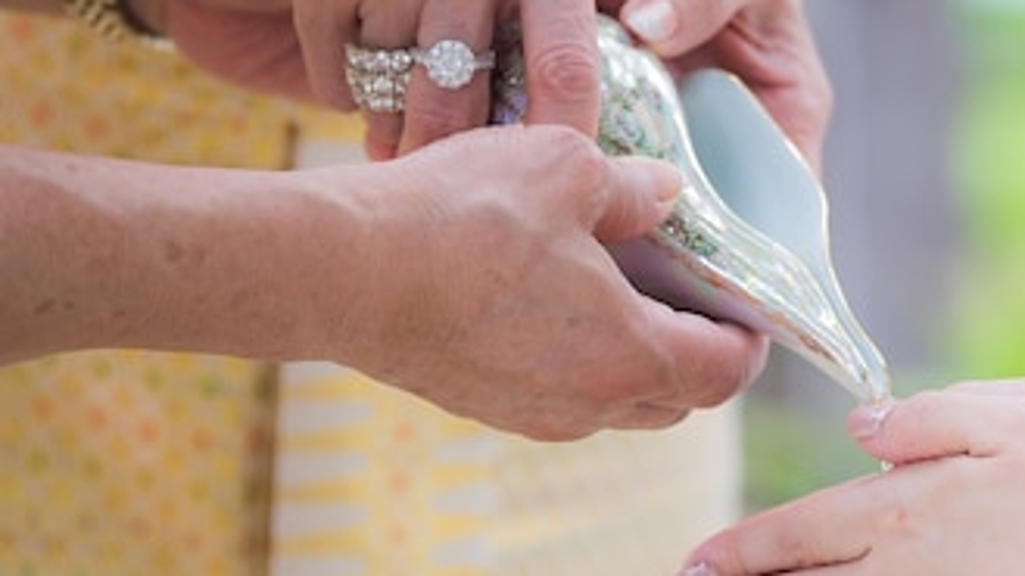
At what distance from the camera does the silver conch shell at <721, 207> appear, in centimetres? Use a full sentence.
The range from the camera to the silver conch shell at <721, 207> is 108.1cm.
